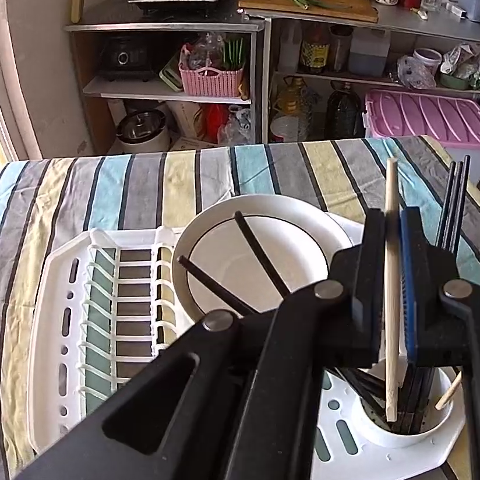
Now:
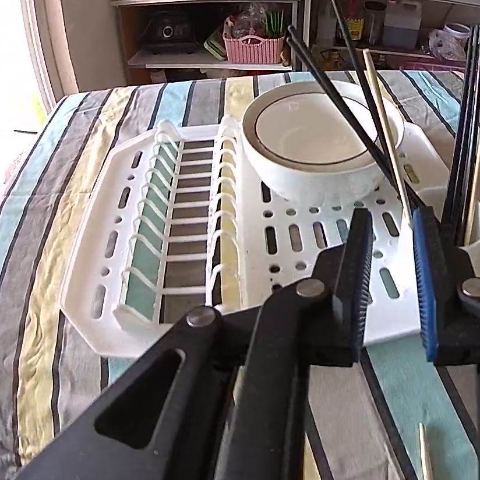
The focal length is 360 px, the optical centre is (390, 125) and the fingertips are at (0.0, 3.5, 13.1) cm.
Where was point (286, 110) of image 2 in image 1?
[226, 236]
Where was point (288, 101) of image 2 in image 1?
[227, 226]
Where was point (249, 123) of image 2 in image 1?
[185, 251]
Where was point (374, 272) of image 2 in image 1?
[330, 423]
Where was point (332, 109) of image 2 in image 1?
[275, 234]
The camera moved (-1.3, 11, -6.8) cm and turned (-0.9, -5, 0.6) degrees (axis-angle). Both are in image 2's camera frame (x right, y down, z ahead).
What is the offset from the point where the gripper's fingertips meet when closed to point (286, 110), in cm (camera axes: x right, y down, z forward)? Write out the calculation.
In image 1: (226, 236)
Lens distortion: too large to triangulate
Depth by eye ≈ 35.2 cm
Right of the camera ≈ -10.4 cm
Down from the camera ≈ -1.5 cm
From the fingertips = (right, down, depth) - fingertips = (-10.4, -1.5, 35.2) - (0.0, 3.5, 13.1) = (-10.4, -5.0, 22.1) cm
Between the fingers? no
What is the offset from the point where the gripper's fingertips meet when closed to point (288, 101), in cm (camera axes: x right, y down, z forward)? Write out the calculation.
In image 1: (227, 226)
Lens distortion: too large to triangulate
Depth by eye ≈ 35.8 cm
Right of the camera ≈ -10.5 cm
Down from the camera ≈ -2.5 cm
From the fingertips = (right, down, depth) - fingertips = (-10.5, -2.5, 35.8) - (0.0, 3.5, 13.1) = (-10.5, -6.0, 22.7) cm
Between the fingers? no
